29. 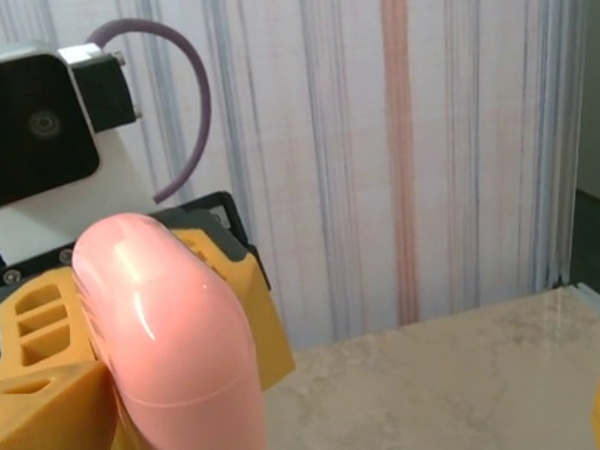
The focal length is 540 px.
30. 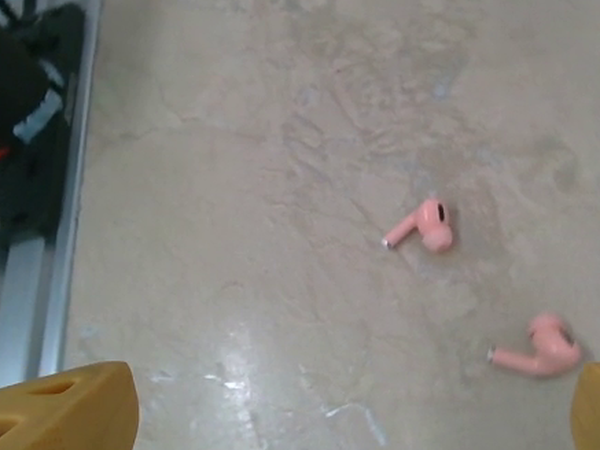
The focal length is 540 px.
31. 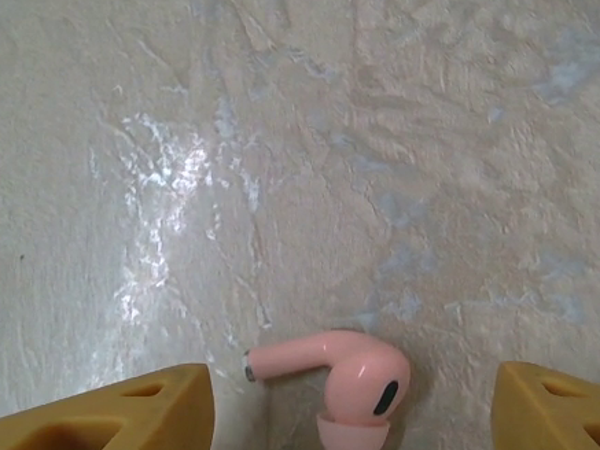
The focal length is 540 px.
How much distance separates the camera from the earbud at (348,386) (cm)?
10.1 cm
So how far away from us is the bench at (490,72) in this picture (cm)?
12.0 cm
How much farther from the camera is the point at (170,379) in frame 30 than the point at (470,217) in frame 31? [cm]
13.7 cm
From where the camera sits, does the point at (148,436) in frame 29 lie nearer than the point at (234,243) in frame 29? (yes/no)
Yes
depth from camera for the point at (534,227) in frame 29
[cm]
83.4 cm
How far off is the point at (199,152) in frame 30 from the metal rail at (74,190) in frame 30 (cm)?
7.9 cm
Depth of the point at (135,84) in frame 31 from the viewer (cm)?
13.3 cm
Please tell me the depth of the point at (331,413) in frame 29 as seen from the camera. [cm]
63.1 cm
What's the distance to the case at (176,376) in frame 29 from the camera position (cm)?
8.4 cm
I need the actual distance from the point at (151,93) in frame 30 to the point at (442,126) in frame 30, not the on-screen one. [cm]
18.8 cm
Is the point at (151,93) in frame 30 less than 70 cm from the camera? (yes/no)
Yes
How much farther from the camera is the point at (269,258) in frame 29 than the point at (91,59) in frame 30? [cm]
38.8 cm
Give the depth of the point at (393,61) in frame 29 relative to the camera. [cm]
70.3 cm
